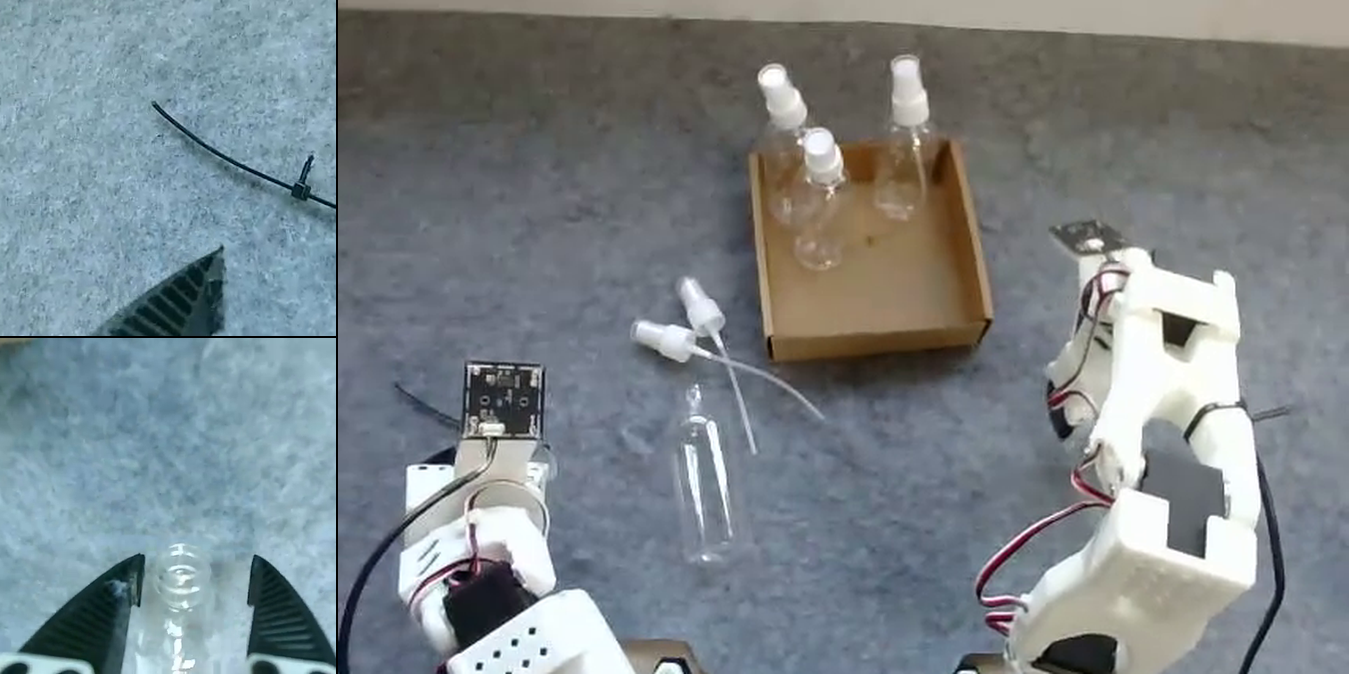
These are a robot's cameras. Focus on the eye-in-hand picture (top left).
| the spot at pixel 240,79 camera distance | 18.7 centimeters |
| sensor-to-spot at pixel 220,49 distance | 19.7 centimeters |
| less depth (the spot at pixel 178,57 vs the spot at pixel 253,244) | the spot at pixel 253,244 |
| camera-to-spot at pixel 318,94 distance | 16.6 centimeters |
| nearer of the spot at pixel 56,16 and the spot at pixel 240,186 | the spot at pixel 240,186 |
| range the spot at pixel 240,79 to the spot at pixel 178,57 | 3.3 centimeters |
